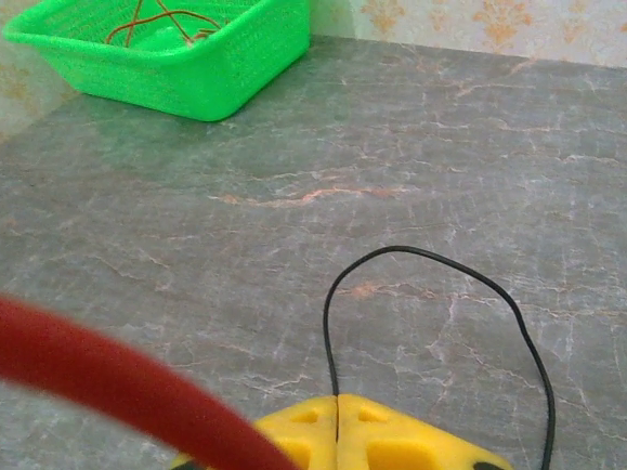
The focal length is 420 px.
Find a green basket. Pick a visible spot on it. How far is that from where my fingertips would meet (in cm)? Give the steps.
Where the fingertips would meet: pixel (340, 415), depth ≈ 9.3 cm
Green basket: pixel (203, 80), depth ≈ 41.5 cm
Ahead = object depth − fingertip depth = 41.5 − 9.3 = 32.2 cm
Right of the fingertips ≈ -13.4 cm
Down from the fingertips ≈ -20.8 cm
Straight-line distance = √(ahead² + right² + down²) = √(32.2² + (-13.4)² + (-20.8)²) = 40.6 cm
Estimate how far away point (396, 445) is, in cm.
7.1
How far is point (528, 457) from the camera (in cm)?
21.2
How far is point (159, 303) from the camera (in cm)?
32.0
